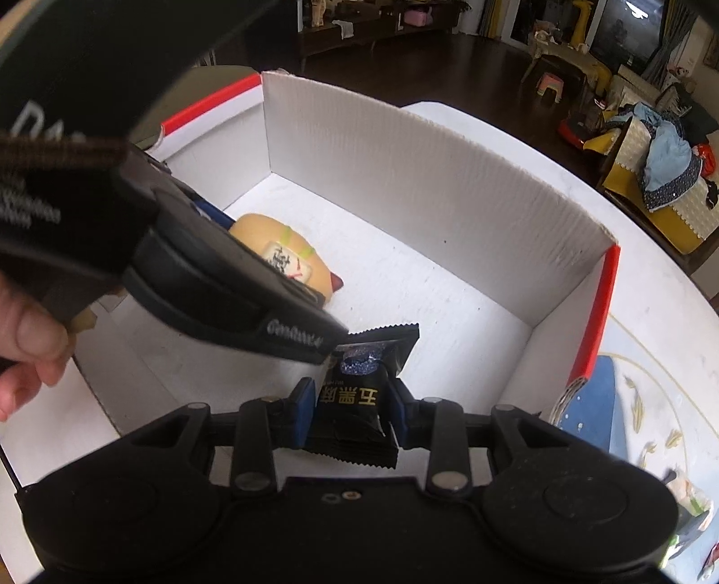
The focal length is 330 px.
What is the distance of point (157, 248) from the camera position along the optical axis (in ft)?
0.22

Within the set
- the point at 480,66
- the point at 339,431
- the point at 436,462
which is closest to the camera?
the point at 436,462

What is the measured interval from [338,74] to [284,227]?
93.29 inches

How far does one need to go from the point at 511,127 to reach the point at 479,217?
2.09 meters

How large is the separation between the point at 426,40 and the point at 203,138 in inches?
144.08

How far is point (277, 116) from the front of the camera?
0.801 feet

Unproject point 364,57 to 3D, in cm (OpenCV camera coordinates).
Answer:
(9.1, -201.4, 215.2)

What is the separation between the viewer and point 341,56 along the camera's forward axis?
7.013 ft

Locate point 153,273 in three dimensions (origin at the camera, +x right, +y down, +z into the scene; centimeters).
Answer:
(-4.7, -0.8, 6.8)

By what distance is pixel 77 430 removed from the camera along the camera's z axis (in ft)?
0.59

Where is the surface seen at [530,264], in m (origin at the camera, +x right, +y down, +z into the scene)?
(0.118, -0.029, 0.201)

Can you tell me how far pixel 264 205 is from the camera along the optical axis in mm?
284

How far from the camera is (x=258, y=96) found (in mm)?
220

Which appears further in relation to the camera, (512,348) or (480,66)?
(480,66)

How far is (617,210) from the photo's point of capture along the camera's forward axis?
0.33 metres

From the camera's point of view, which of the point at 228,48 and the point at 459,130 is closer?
the point at 459,130

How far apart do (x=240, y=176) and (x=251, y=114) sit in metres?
0.06

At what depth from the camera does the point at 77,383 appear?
19.6 cm

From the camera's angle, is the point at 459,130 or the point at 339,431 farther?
the point at 459,130

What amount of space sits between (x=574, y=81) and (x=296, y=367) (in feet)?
11.43

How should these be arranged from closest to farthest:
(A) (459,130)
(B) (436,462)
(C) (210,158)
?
(B) (436,462)
(C) (210,158)
(A) (459,130)

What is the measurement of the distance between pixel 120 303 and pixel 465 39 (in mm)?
4335

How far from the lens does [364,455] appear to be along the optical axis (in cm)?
12.7
